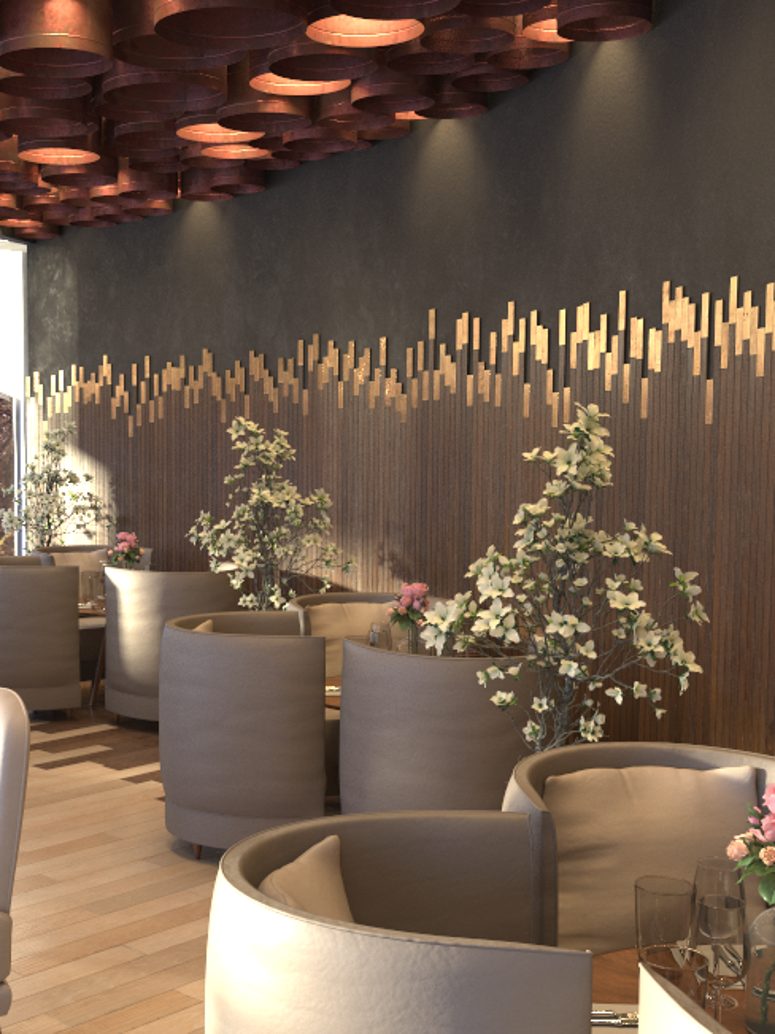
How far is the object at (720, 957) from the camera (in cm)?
220.7
